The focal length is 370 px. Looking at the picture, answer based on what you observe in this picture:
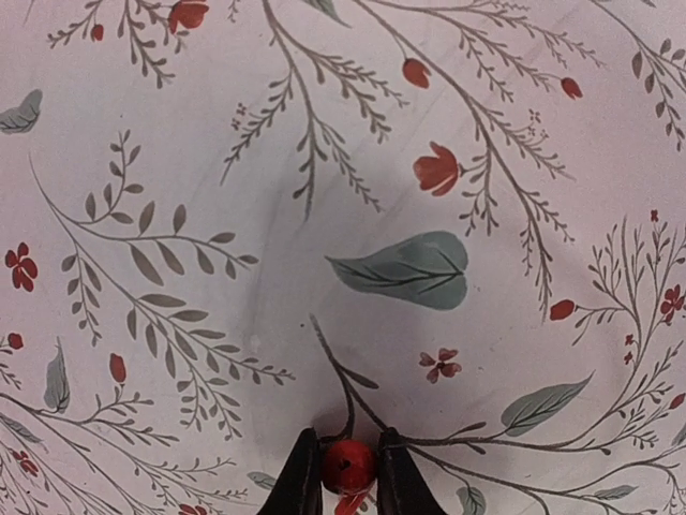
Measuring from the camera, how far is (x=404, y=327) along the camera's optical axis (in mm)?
89

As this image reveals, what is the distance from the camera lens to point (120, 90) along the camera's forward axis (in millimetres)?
79

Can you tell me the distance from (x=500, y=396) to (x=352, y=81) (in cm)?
9.2

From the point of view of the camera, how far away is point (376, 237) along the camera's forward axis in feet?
0.28

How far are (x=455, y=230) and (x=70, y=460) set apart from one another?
0.16 meters

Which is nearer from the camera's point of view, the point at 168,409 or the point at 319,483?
the point at 319,483

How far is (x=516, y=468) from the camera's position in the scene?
0.10 meters

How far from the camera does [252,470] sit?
0.316 ft

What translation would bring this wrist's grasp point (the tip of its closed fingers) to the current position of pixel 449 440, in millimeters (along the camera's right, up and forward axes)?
(29, -2, 1)

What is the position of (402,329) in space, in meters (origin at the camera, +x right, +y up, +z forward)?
(0.014, -0.018, 0.089)

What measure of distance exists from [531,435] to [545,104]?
9.7cm

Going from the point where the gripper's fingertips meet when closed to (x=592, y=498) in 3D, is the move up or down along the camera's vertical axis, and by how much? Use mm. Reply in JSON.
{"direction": "down", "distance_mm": 46}

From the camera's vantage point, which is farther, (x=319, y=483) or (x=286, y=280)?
(x=286, y=280)

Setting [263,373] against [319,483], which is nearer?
[319,483]

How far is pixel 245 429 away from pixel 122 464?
0.180ft

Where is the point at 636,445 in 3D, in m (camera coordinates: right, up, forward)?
(0.114, -0.074, 0.098)

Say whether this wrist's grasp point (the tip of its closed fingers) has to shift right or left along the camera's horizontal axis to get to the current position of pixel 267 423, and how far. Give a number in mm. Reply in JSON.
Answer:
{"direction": "left", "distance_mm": 23}

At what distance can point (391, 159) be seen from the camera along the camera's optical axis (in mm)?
83

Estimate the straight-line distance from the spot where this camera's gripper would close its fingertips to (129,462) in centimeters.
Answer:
7.8

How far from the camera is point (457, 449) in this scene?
95 millimetres

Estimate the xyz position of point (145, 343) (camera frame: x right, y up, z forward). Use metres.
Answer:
(-0.056, -0.025, 0.090)

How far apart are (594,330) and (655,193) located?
0.05m

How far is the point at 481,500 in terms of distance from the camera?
99 mm

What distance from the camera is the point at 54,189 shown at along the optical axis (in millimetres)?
83

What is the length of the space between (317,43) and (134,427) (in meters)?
0.12
